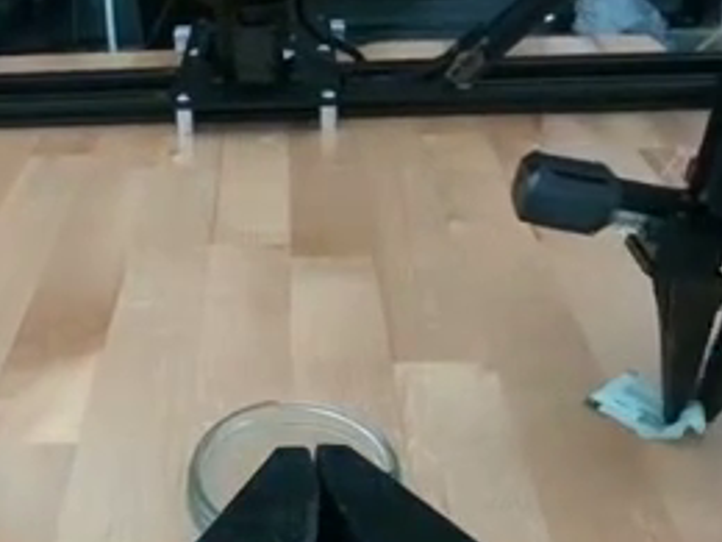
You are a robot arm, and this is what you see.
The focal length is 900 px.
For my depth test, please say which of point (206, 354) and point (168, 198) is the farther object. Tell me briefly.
The farther one is point (168, 198).
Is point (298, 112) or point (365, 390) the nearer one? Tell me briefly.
The nearer one is point (365, 390).
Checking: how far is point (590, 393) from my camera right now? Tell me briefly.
43.5 centimetres from the camera.
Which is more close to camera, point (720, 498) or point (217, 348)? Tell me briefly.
point (720, 498)
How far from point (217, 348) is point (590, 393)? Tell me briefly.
Around 17.7 centimetres.
